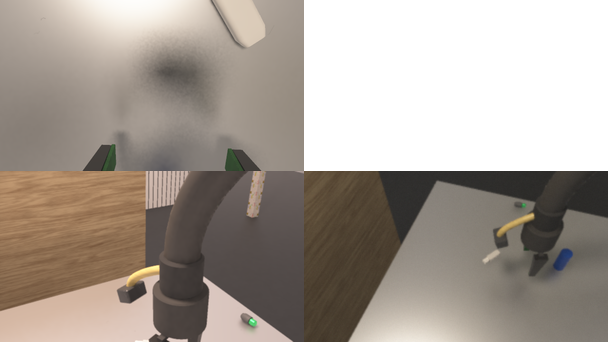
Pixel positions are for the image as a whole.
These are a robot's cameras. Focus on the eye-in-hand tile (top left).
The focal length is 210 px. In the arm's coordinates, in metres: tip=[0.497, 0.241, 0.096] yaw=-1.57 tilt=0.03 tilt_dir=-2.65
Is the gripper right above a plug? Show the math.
Plug: pixel (241, 20)
Spot straight below the gripper: (167, 130)
Error right in the picture ≈ 0.038 m
Error up in the picture ≈ 0.084 m
Picture right, in the arm's axes = (cos(yaw), sin(yaw)) = (cos(-1.57), sin(-1.57)) = (0.001, -1.000)
Picture up, in the arm's axes = (-sin(yaw), cos(yaw)) = (1.000, 0.001)
Move = error right · picture right + error up · picture up = 0.038 · (0.001, -1.000) + 0.084 · (1.000, 0.001) = (0.084, -0.038) m
New position = tip + move = (0.497, 0.241) + (0.084, -0.038) = (0.581, 0.203) m
Distance to move = √(0.084² + (-0.038)²) = 0.092 m
Lined up (within 0.02 m)? 0.092 ≥ 0.02, so no
